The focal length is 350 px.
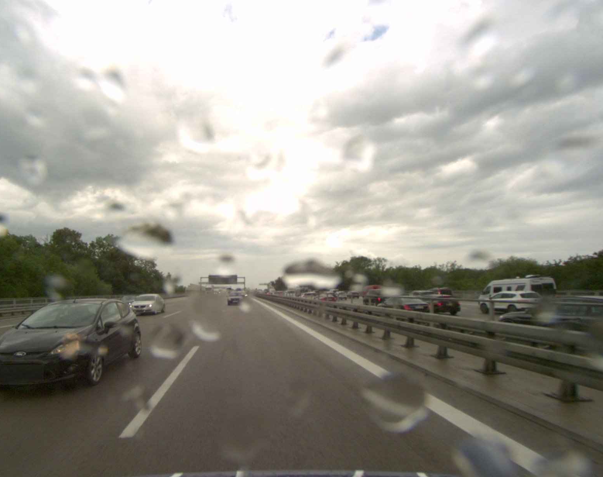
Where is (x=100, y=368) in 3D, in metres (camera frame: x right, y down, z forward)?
(-3.51, 2.22, 5.37)

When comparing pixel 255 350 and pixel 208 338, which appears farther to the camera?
pixel 208 338

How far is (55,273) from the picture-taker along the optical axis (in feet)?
112

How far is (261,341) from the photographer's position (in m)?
10.2

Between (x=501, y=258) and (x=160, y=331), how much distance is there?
7273cm

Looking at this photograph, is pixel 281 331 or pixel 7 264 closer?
pixel 281 331

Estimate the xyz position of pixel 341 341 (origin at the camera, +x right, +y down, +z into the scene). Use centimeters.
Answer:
(108, 304, 1037)

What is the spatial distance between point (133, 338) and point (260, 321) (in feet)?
33.5

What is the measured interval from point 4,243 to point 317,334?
107ft

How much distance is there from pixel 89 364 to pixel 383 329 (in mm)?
6803

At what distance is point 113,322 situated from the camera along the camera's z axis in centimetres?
732

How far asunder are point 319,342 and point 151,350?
4.83 m

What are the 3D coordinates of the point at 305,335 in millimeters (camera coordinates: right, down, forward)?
(41, 3212, 11525)

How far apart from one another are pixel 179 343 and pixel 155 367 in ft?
10.8

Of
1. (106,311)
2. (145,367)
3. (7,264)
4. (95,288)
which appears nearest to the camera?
(106,311)

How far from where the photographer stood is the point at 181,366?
709 centimetres

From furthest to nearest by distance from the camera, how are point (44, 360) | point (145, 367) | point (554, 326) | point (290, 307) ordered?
1. point (290, 307)
2. point (554, 326)
3. point (145, 367)
4. point (44, 360)

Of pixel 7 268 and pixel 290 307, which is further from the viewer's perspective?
pixel 7 268

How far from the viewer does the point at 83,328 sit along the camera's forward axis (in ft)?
21.8

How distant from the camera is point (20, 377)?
435 cm

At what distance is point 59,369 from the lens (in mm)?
4606

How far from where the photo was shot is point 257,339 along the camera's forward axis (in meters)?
10.8

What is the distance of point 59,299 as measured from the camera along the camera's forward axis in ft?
110
